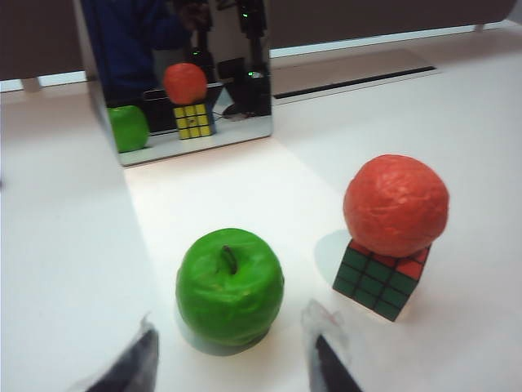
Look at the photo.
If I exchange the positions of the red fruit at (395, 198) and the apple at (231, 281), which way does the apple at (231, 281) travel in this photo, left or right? right
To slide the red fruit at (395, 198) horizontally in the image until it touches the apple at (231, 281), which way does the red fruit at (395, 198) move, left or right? left
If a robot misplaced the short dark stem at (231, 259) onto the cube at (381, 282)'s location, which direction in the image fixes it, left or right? left
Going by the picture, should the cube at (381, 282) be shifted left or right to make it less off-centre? left
